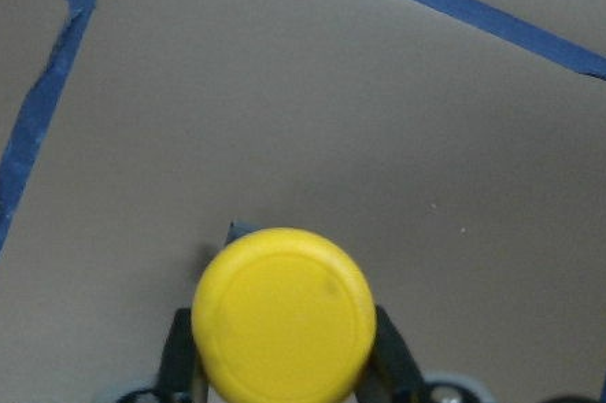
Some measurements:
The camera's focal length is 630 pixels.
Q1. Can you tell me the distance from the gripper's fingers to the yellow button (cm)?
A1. The fingertips are 2.1 cm from the yellow button.

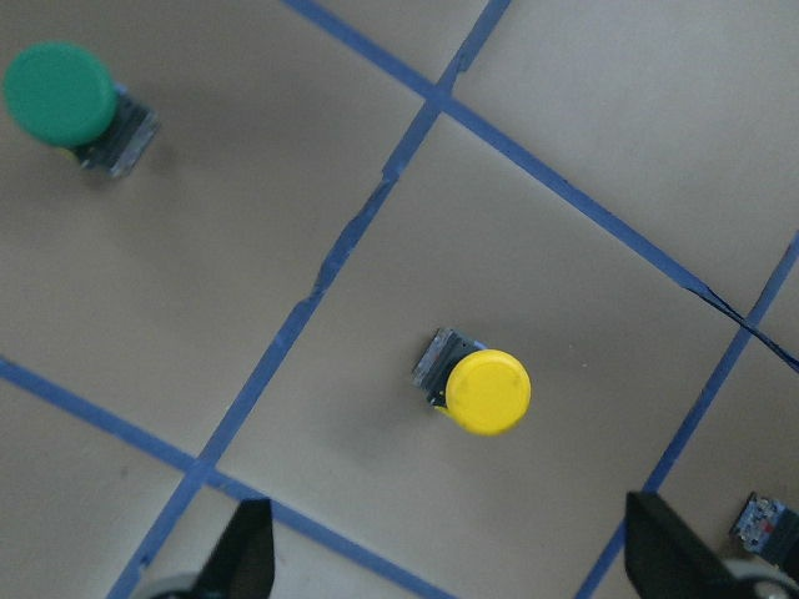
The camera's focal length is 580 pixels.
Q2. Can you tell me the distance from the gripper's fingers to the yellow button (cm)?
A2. The fingertips are 10.5 cm from the yellow button.

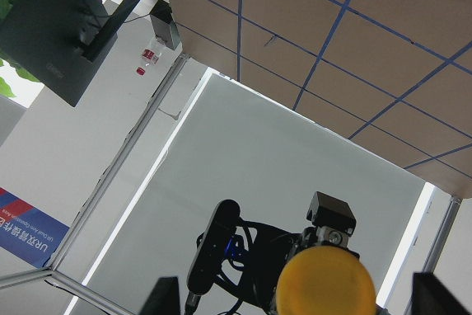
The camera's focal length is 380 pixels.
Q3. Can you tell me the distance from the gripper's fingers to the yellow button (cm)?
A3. The fingertips are 2.0 cm from the yellow button.

